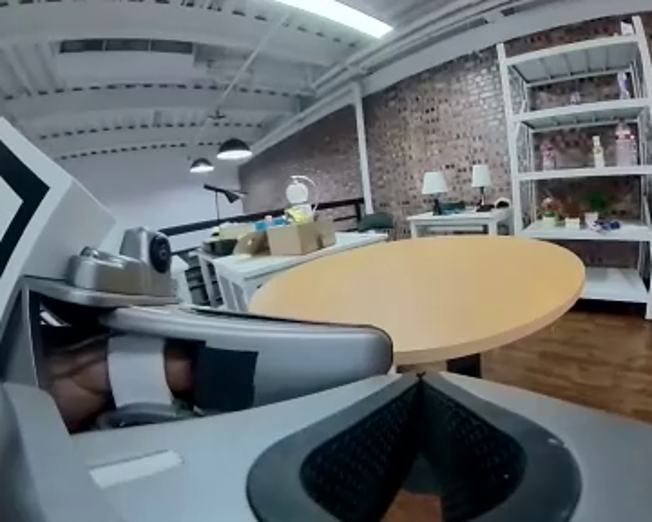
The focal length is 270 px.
Input: Give me the depth of the spot at pixel column 359, row 343.
Output: Approximately 11.4 centimetres
Input: The spot at pixel column 210, row 116 is how far from the camera?
Output: Approximately 409.1 centimetres
Input: how far is it the spot at pixel column 359, row 343 to the spot at pixel column 441, row 95
Output: Approximately 313.3 centimetres
Input: Find the real distance, not the image one, between the spot at pixel column 341, row 328 and the spot at pixel column 210, row 116.
Output: Approximately 493.4 centimetres
Input: Does the spot at pixel column 441, row 95 lie beyond 100 centimetres of the camera? (yes/no)
Output: Yes
Input: What's the additional depth of the spot at pixel column 631, row 270 compared with the spot at pixel column 390, row 254?
Output: Approximately 18.9 centimetres
Input: I need to know which is nearer the camera, the spot at pixel column 341, row 328 or the spot at pixel column 591, row 9.
Output: The spot at pixel column 341, row 328
